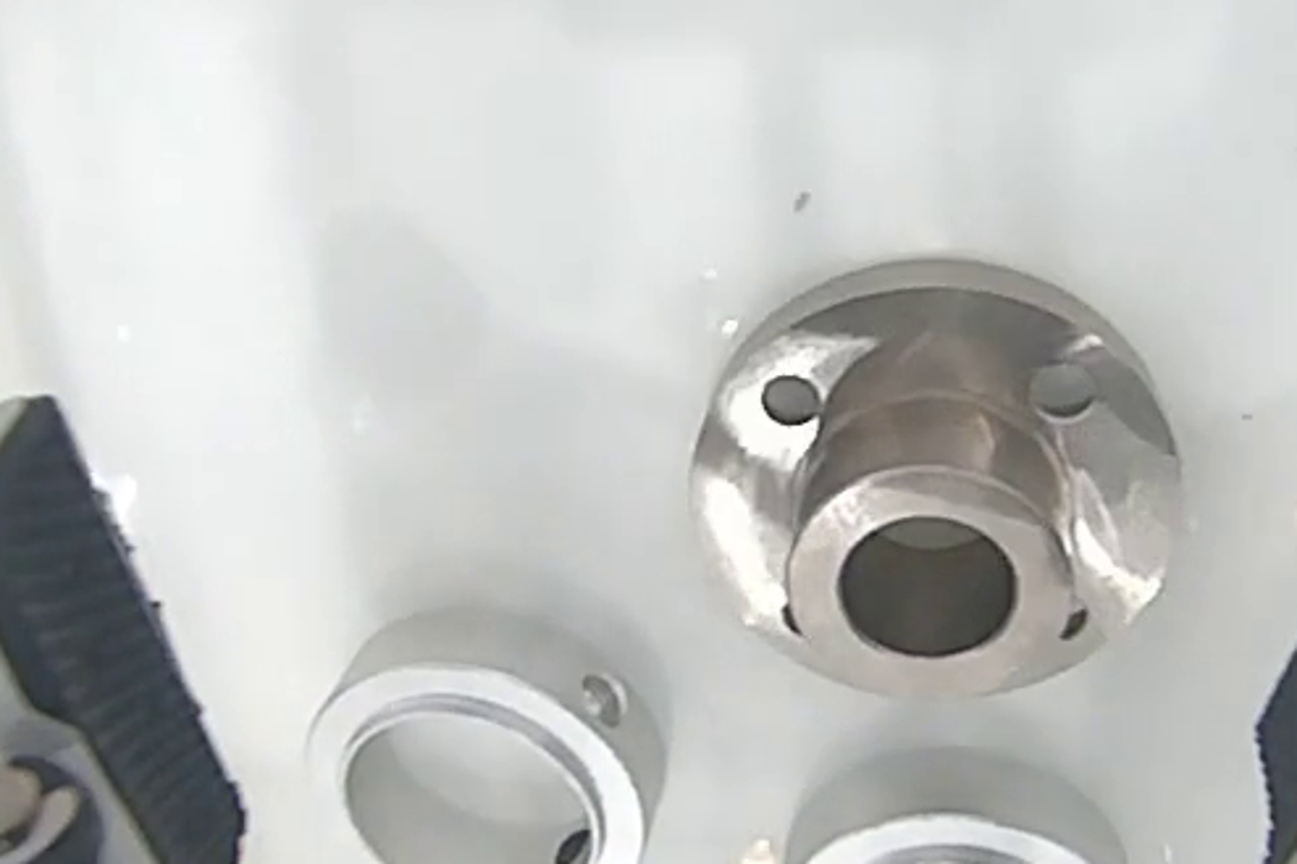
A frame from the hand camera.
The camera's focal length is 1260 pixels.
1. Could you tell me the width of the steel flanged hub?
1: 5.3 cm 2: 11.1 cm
1
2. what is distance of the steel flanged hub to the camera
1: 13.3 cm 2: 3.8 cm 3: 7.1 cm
1
